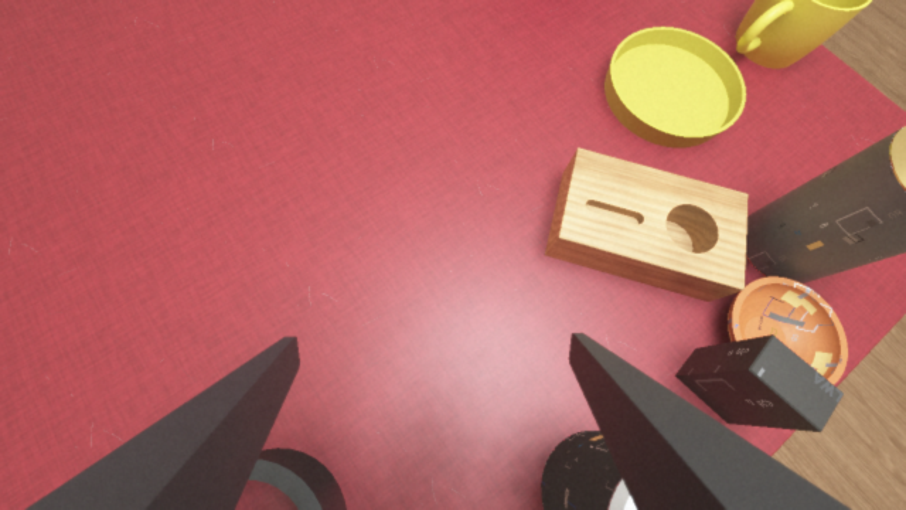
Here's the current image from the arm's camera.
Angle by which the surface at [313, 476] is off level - 90°
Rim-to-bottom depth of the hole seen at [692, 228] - 3.1 cm
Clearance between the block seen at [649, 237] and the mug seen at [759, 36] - 15.7 cm
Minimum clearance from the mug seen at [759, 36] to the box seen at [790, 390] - 27.2 cm
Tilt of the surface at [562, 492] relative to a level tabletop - 90°
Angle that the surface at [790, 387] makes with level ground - 0°
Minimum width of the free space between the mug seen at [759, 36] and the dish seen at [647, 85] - 1.0 cm
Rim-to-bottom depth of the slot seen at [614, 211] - 0.9 cm
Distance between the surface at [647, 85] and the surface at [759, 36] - 11.5 cm
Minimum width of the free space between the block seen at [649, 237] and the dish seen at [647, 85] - 5.2 cm
